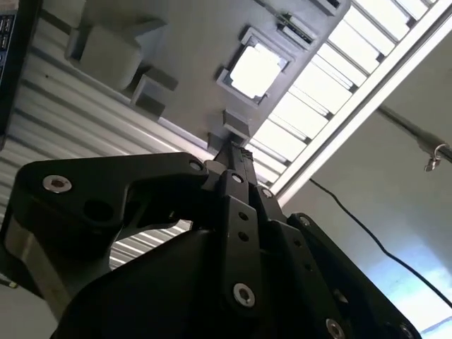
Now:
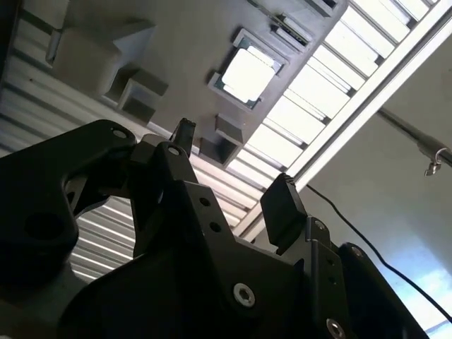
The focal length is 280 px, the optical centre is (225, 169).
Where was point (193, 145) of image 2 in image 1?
[201, 140]
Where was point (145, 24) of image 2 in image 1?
[159, 23]
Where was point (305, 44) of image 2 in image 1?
[310, 42]
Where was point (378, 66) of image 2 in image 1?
[379, 63]
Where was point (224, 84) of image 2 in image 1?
[232, 80]
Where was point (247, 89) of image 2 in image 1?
[254, 85]
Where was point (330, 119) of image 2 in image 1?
[333, 115]
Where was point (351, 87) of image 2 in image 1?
[353, 84]
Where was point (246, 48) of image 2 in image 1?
[253, 46]
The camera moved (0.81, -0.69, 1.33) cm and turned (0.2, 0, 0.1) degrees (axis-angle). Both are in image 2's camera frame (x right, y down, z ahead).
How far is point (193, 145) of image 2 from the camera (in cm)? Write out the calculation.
Same point in image 1: (201, 140)
Lens distortion: small
Without the rotation = (201, 140) rotated by (-0.2, 0, -0.1) degrees = (201, 141)
Shift in x = 201 - 193 = 8 px, too small to triangulate
Estimated depth ≈ 33.4 cm
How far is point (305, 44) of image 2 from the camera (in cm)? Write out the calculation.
Same point in image 1: (310, 42)
Lens distortion: small
Without the rotation = (310, 42) rotated by (-0.2, 0, -0.1) degrees = (310, 43)
Shift in x = 310 - 305 = 5 px, too small to triangulate
Estimated depth ≈ 25.2 cm
